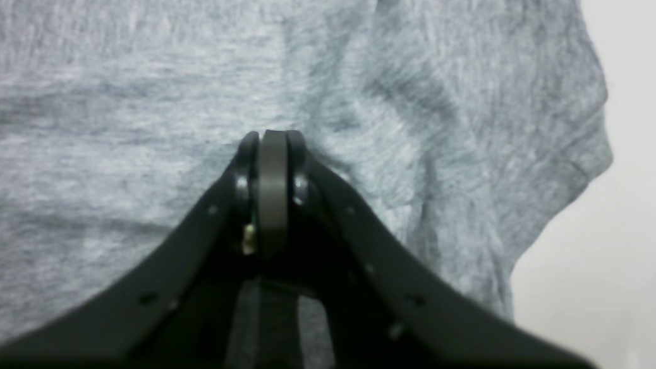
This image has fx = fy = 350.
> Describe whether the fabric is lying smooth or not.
Rumpled, with creases and folds.
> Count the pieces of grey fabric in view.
There is one piece of grey fabric.
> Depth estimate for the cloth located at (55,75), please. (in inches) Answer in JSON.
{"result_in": 4.4}
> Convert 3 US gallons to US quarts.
12 quarts
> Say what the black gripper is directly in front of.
The black gripper is in front of a grey cloth.
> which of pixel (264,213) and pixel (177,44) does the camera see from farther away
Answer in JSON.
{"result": "pixel (177,44)"}
